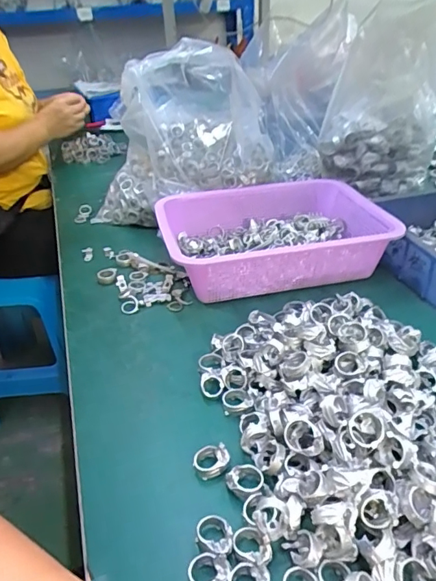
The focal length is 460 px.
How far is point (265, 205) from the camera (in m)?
0.61
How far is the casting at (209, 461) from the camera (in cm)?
37.9
